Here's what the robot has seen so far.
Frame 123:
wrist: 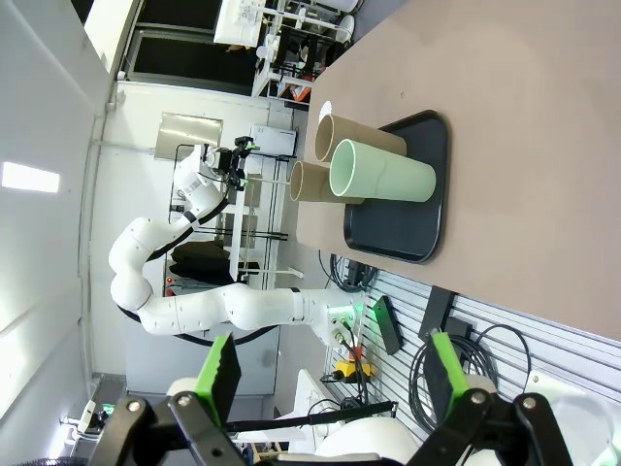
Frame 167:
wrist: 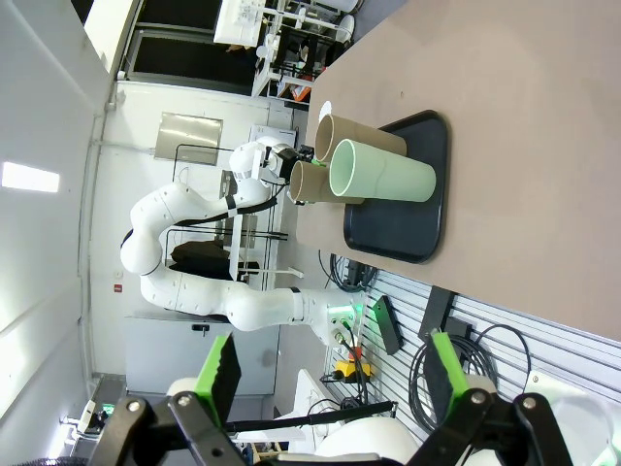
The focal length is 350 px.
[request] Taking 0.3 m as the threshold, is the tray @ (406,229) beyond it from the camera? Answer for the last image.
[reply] Yes.
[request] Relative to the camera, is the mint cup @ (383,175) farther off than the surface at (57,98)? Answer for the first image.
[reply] No.
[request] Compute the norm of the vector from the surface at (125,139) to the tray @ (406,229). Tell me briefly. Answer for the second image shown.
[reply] roughly 4.34 m
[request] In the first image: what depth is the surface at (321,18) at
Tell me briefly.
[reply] It's roughly 3.24 m from the lens.
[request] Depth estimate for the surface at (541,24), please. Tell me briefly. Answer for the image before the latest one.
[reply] The surface at (541,24) sits about 0.32 m away.
